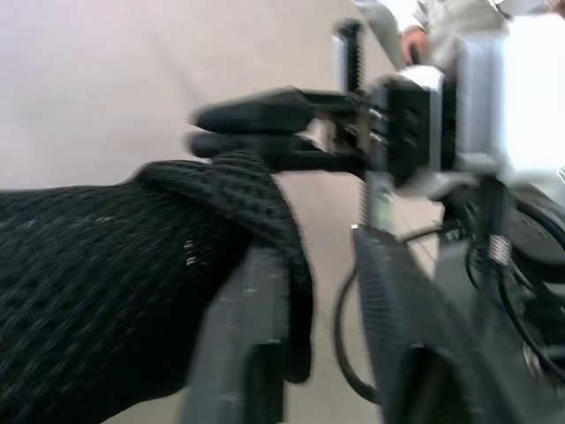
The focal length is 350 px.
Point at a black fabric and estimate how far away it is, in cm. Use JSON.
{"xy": [112, 271], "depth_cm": 7.9}
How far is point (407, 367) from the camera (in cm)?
5.8
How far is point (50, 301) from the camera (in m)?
0.070
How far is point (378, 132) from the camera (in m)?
0.139
